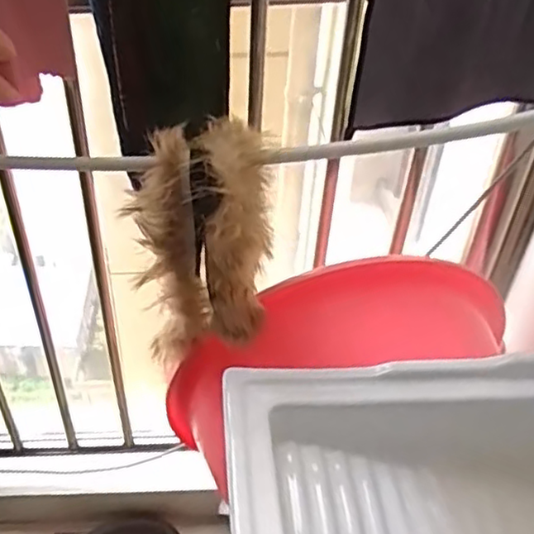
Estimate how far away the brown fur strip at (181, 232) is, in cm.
83.3
